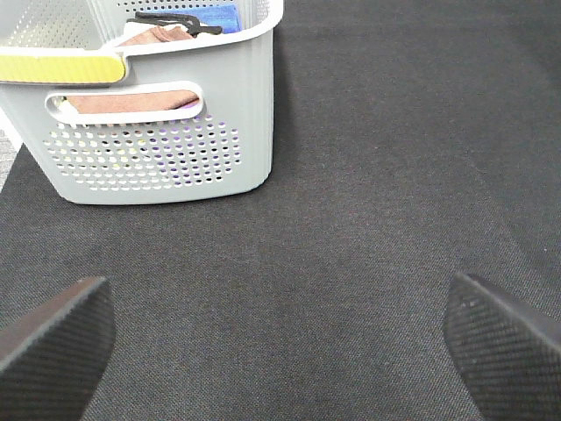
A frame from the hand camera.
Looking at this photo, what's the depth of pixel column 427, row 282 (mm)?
379 mm

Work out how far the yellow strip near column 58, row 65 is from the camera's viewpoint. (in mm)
294 mm

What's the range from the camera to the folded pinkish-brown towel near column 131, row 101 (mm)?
339 mm

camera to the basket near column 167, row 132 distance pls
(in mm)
357 mm

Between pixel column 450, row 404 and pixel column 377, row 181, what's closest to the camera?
Pixel column 450, row 404

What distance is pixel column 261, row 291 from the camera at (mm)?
376 mm

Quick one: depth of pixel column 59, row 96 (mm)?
325 mm

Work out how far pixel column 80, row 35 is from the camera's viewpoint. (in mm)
521 mm

